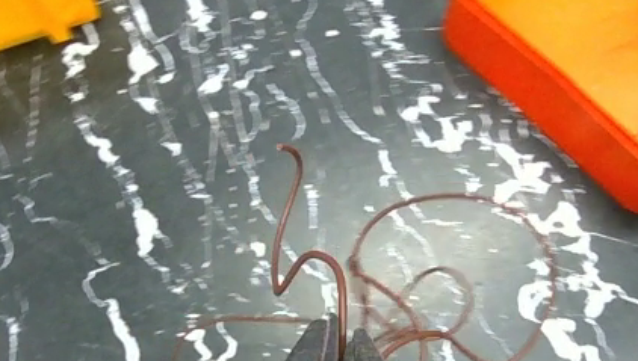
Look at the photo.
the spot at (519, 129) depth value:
16in
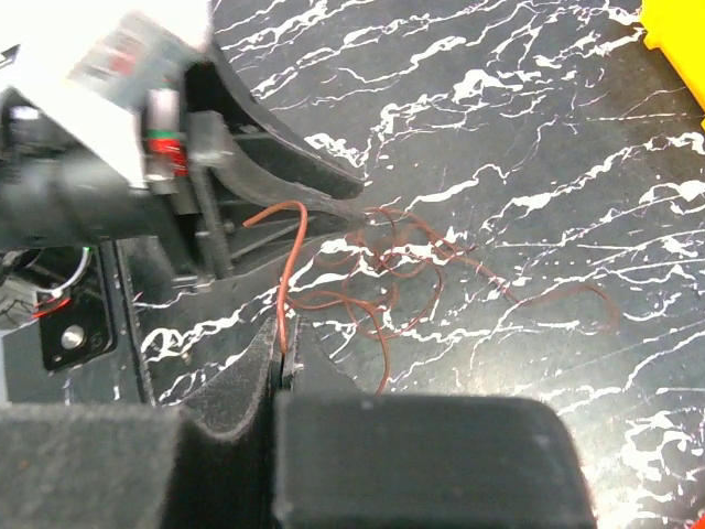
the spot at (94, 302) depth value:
16in
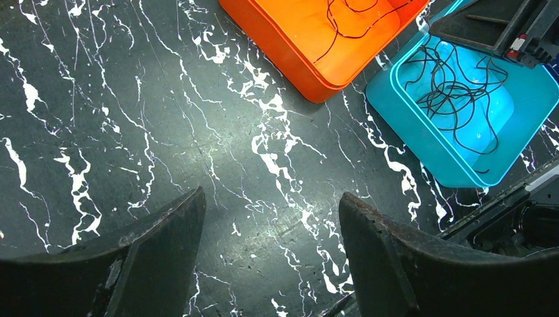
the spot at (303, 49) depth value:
14in
